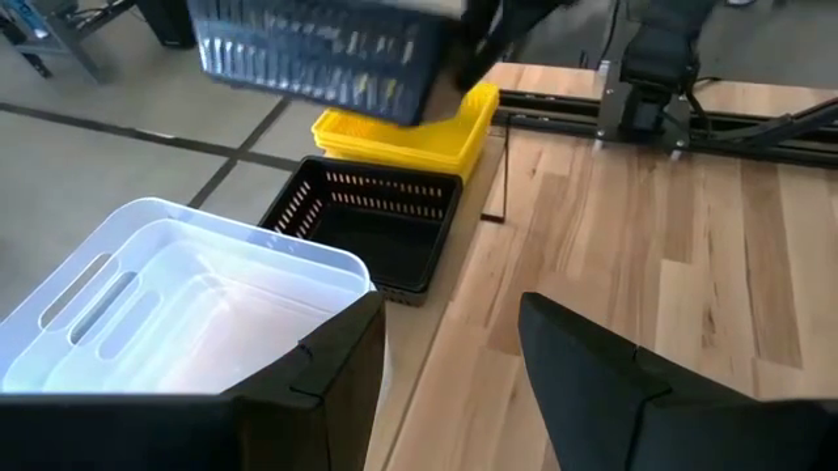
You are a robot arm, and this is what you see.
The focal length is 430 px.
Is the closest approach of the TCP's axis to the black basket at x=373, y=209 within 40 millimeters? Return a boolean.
False
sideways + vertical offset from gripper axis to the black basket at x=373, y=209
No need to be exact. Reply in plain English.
Go 59 millimeters to the left and 61 millimeters down.
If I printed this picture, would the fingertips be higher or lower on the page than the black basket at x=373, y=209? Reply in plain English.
In the picture, the fingertips appear lower than the black basket at x=373, y=209.
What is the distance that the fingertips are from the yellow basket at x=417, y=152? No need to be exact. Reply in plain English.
I'd put it at 278 millimeters.
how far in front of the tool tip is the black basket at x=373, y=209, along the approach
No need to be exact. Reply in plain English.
309 millimeters from the fingertips.
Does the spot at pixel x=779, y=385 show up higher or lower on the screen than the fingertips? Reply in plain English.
In the photo, the spot at pixel x=779, y=385 appears lower than the fingertips.
